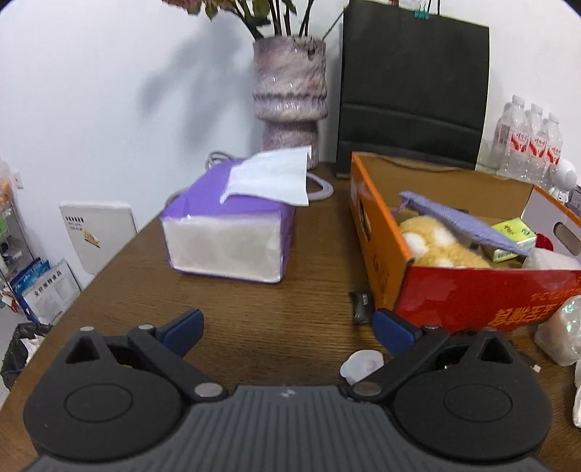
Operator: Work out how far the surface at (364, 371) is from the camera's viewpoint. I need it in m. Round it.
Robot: Somewhere near 0.15 m.
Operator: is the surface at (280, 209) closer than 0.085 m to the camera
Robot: no
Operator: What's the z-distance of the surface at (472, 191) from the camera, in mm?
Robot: 332 mm or so.
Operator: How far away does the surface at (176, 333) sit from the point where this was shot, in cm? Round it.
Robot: It's 11 cm away.
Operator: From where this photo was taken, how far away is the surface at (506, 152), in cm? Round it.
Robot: About 41 cm from the camera.
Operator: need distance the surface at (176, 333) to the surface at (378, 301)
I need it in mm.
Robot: They're about 147 mm apart.
